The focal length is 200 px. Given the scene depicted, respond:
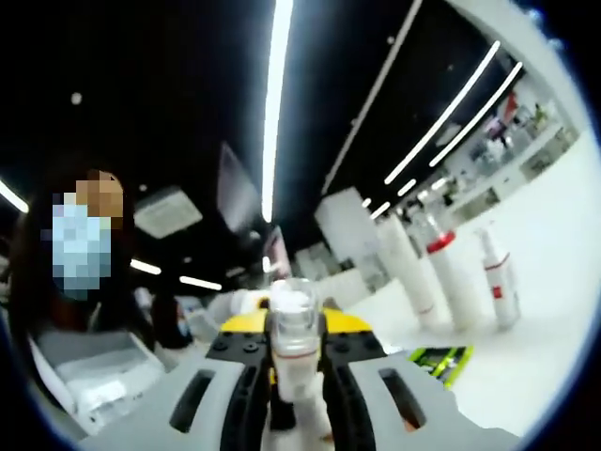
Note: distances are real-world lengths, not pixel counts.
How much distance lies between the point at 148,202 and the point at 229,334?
9.925 ft

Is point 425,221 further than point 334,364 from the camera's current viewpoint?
Yes

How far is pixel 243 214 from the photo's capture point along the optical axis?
3.437 ft

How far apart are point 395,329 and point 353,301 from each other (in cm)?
193.8

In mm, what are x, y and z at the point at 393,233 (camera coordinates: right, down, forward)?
(143, 11, 274)

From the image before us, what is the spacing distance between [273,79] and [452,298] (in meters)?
2.056

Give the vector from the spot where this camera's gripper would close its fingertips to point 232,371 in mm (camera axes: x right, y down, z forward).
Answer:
(-35, -3, -72)

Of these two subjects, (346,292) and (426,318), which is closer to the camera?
(426,318)

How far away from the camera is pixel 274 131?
2.210 m

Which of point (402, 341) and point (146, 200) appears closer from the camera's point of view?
point (402, 341)

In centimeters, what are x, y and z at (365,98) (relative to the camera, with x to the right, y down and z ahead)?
(106.3, -201.1, 253.1)

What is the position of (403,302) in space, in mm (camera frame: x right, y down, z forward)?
(262, 188, 422)

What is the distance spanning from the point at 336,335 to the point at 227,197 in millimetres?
1145

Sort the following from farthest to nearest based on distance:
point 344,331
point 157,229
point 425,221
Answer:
point 157,229 → point 425,221 → point 344,331

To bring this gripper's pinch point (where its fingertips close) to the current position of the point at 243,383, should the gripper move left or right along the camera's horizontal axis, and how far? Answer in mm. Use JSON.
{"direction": "left", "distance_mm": 30}

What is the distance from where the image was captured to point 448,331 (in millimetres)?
189

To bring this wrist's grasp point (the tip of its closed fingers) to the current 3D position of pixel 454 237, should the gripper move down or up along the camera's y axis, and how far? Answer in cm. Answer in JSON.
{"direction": "up", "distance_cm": 4.2}

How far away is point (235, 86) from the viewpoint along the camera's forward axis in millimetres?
1692

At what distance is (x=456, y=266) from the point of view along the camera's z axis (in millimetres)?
179

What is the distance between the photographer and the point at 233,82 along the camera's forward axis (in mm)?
1632

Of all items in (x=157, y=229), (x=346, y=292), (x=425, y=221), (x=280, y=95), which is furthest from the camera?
(x=157, y=229)

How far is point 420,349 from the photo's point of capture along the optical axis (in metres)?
0.190

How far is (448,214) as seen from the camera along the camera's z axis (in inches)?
83.10

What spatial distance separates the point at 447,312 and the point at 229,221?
127.7 cm

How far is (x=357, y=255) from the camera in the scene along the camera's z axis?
4342 mm

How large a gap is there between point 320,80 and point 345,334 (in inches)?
110.87

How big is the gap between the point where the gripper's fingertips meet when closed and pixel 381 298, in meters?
0.539
